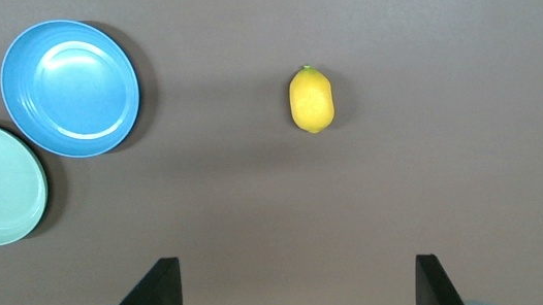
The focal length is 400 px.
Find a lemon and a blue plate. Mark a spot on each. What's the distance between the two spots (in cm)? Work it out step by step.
Lemon: at (312, 100), depth ≈ 52.3 cm
Blue plate: at (71, 87), depth ≈ 57.7 cm
Offset across the image ≈ 35.3 cm
Depth offset = 57.7 - 52.3 = 5.4 cm
Distance = √(offset across the image² + depth offset²) = √(35.3² + 5.4²) = 35.7 cm
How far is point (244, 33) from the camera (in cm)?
56.4
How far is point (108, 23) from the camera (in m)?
0.565
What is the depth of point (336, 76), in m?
0.573
